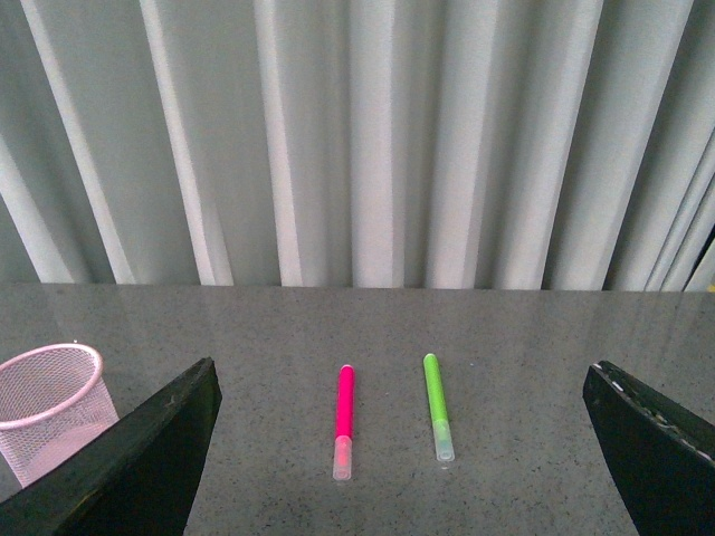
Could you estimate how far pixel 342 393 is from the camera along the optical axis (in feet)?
1.478

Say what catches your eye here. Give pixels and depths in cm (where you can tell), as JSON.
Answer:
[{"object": "pink pen", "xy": [343, 419], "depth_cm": 42.0}, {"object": "cup", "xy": [50, 408]}]

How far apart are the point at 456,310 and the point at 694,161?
341 millimetres

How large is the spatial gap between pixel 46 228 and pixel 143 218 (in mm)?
133

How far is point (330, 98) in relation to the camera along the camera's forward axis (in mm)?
572

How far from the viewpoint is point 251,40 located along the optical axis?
1.731 feet

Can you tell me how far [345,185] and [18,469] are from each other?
0.470 metres

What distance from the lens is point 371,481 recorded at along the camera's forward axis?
0.375 m

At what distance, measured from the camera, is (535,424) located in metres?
0.427

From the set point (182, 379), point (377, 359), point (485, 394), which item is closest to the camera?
point (182, 379)

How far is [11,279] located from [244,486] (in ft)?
1.959

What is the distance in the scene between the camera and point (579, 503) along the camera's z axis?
356mm

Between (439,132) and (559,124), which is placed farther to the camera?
(439,132)

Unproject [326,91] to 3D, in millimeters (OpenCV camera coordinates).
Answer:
(-40, -232, 564)

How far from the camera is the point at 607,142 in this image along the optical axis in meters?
0.545

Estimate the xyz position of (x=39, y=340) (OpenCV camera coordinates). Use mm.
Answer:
(-404, 85, 559)

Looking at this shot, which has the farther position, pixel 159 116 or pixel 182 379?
pixel 159 116

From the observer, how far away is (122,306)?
623 millimetres
